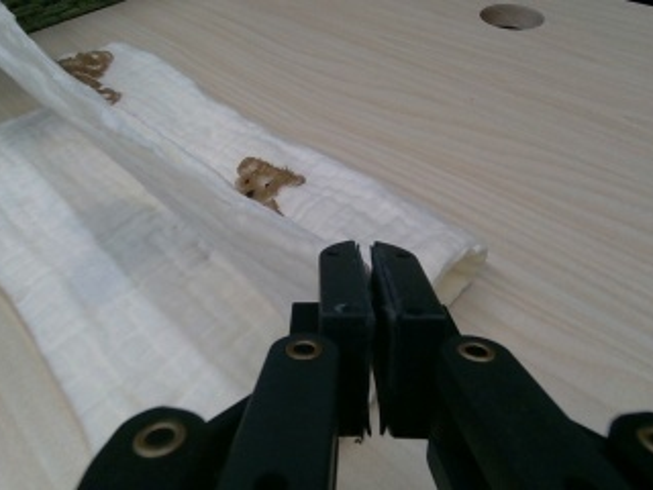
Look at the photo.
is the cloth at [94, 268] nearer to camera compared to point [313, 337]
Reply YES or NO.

NO

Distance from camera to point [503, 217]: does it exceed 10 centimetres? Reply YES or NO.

YES

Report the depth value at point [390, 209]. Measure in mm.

Around 201 millimetres

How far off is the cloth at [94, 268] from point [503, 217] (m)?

Around 0.191 metres

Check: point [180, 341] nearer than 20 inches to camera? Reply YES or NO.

YES

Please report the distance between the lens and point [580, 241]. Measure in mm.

Around 200 millimetres

